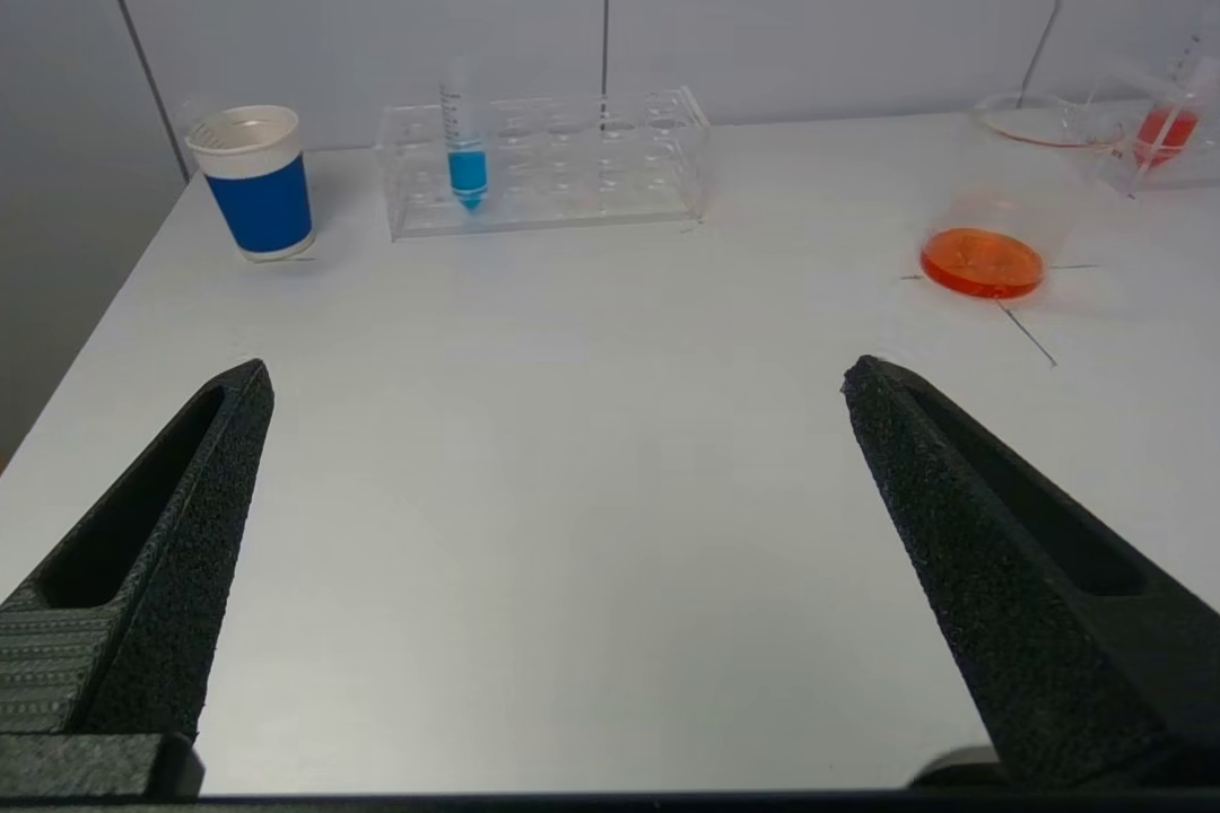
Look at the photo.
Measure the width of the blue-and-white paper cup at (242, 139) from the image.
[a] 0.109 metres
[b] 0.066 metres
b
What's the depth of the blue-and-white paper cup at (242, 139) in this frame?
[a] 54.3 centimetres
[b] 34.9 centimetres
a
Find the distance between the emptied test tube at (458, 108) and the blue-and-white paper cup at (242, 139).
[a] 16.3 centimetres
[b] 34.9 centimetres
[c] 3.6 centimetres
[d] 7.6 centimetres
a
